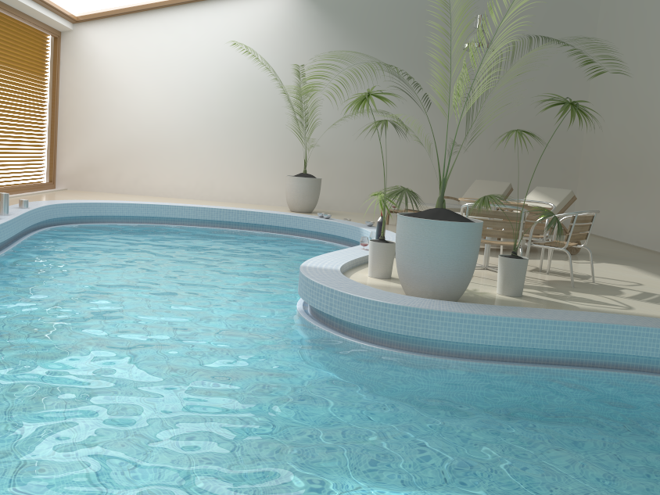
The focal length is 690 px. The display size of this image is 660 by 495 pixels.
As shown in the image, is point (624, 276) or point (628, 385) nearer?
point (628, 385)

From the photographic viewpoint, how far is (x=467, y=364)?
467 centimetres

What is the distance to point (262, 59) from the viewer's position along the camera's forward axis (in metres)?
13.2

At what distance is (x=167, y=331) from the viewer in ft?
15.8

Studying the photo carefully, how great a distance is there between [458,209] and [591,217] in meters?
3.68

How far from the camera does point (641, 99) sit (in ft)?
37.6

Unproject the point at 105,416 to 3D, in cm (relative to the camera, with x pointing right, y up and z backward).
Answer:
(-106, -80, -325)

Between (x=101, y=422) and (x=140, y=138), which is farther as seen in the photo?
(x=140, y=138)

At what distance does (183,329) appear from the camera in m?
4.91

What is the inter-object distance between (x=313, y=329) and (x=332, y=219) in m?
5.72

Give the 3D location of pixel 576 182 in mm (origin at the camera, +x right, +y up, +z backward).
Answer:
(4840, 1277, -13800)

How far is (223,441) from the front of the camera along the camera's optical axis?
3.10 metres

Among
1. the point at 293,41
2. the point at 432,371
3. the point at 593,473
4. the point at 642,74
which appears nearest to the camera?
the point at 593,473

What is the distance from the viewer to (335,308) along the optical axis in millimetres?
5125

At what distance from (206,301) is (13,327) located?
66.0 inches

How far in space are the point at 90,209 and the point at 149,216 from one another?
971mm

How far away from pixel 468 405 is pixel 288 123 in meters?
10.2

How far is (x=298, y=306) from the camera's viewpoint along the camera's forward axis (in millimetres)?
5933

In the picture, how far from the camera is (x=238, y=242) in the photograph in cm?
974

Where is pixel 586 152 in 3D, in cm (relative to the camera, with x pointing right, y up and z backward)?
(492, 184, -1352)

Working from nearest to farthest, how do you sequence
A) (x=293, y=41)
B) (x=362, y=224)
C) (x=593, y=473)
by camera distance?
(x=593, y=473), (x=362, y=224), (x=293, y=41)

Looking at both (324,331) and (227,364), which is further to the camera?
(324,331)

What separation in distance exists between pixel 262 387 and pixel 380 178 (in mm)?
10106
